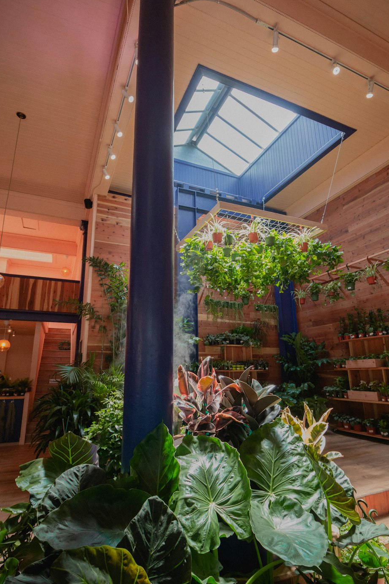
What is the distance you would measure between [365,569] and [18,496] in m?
3.97

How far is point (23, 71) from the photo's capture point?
180 inches

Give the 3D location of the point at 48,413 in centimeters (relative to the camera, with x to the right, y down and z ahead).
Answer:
(-186, 154, 415)

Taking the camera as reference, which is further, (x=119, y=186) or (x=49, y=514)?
(x=119, y=186)

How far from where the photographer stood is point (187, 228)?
25.2 ft

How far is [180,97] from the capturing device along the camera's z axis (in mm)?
5361

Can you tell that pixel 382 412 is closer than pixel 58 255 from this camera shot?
Yes

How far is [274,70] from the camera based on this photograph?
15.9 ft

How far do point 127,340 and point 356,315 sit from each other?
20.1 ft

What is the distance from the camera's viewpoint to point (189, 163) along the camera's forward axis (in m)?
8.14

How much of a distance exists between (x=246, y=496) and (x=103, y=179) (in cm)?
639

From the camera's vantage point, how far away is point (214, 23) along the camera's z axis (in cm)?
417

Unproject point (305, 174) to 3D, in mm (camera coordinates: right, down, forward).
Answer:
(2488, -2628, 7417)

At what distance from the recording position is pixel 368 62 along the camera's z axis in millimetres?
4090

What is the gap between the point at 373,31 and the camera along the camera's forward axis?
393 cm

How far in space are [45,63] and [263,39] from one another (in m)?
2.91

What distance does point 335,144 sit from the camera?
6.49 m

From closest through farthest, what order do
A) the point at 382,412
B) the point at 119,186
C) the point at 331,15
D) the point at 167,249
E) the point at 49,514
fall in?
1. the point at 49,514
2. the point at 167,249
3. the point at 331,15
4. the point at 382,412
5. the point at 119,186

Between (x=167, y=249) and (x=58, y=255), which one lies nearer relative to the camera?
(x=167, y=249)

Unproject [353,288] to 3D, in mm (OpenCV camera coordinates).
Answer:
(2744, -55, 5711)

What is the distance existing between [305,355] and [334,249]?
353 centimetres

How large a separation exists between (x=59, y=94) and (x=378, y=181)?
584cm

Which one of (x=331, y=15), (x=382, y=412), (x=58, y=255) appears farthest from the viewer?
(x=58, y=255)
